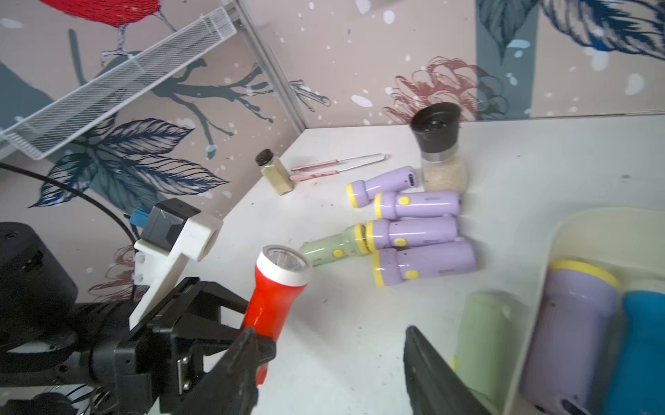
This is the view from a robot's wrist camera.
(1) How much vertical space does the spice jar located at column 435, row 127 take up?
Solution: About 0.129 m
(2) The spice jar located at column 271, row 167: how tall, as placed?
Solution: About 0.104 m
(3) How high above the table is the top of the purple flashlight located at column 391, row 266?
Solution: About 0.045 m
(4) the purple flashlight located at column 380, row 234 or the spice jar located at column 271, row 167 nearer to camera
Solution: The purple flashlight
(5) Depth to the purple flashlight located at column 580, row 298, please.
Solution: About 0.200 m
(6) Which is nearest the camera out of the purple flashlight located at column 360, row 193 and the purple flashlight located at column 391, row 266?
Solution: The purple flashlight located at column 391, row 266
